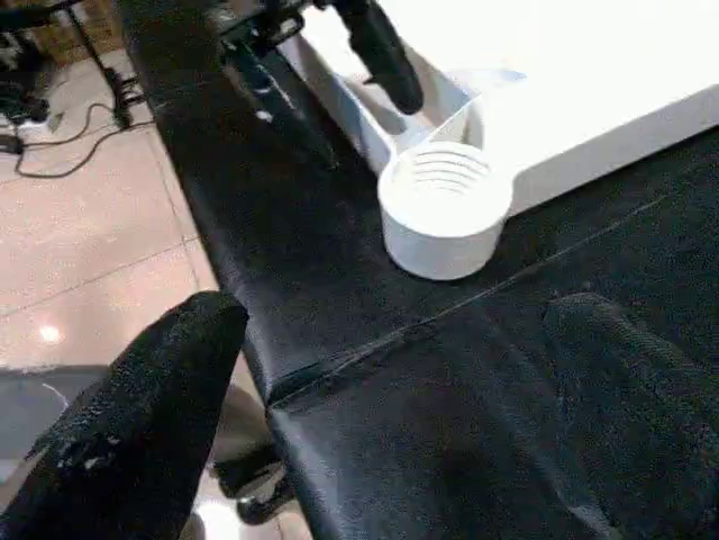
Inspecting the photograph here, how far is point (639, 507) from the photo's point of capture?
0.065 metres

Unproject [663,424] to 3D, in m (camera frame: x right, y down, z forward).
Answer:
(0.043, 0.021, 0.061)

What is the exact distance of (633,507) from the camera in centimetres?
6.6

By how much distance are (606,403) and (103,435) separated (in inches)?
3.08

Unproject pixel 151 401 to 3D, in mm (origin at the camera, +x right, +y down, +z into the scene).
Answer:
(-34, 20, 70)

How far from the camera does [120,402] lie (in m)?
0.068

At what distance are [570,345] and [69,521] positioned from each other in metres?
0.083

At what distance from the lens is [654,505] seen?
63 mm

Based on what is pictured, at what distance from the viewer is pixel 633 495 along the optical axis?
6.6cm

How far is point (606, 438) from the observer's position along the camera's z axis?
7.2 centimetres

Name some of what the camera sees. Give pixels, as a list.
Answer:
- socket (443, 196)

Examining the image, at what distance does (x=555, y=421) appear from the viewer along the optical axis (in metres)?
0.219

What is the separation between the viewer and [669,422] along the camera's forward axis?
0.060 meters
